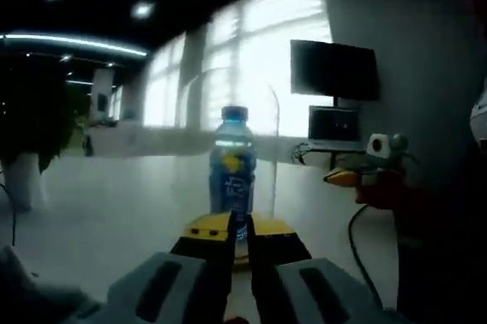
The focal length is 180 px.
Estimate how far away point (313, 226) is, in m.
0.338
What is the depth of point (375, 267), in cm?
17.1
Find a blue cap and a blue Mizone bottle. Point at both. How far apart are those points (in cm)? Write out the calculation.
Blue cap: at (237, 112), depth ≈ 25.9 cm
Blue Mizone bottle: at (232, 159), depth ≈ 24.7 cm
Difference across the image ≈ 6.5 cm
Depth difference = 25.9 − 24.7 = 1.2 cm
Total distance = √(difference across the image² + depth difference²) = √(6.5² + 1.2²) = 6.6 cm
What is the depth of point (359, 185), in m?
0.270
